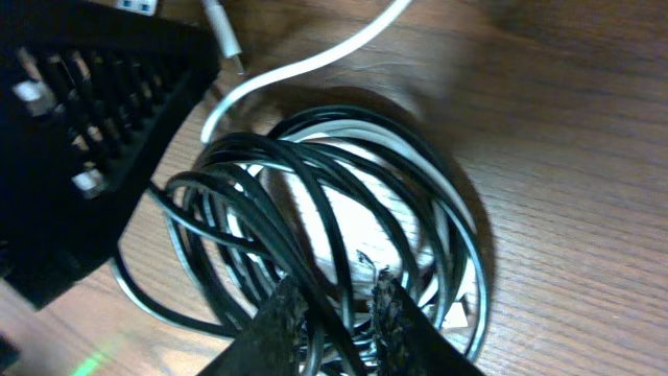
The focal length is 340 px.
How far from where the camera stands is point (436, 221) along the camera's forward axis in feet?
0.389

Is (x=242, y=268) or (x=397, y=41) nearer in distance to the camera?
(x=397, y=41)

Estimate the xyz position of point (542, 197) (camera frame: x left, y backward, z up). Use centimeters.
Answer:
(-6.9, -10.9, -0.4)

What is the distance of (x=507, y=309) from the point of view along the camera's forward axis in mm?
127

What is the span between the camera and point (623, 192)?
101 mm

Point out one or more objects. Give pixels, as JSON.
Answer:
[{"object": "coil", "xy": [314, 210]}]

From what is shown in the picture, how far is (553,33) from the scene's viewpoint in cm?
9.3

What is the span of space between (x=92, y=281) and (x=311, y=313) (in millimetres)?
206

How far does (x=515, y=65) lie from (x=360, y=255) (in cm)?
8.4

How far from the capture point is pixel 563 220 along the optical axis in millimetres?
110

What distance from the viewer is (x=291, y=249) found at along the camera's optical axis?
9.3 cm

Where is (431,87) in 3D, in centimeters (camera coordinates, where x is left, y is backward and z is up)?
(-3.2, -10.9, 3.2)

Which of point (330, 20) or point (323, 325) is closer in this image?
point (323, 325)

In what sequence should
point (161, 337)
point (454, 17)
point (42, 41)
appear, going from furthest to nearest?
point (161, 337) > point (454, 17) > point (42, 41)

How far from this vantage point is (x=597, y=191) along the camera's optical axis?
0.339 feet

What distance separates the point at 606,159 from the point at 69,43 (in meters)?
0.144

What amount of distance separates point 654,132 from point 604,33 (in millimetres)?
31

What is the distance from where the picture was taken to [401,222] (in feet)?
0.419
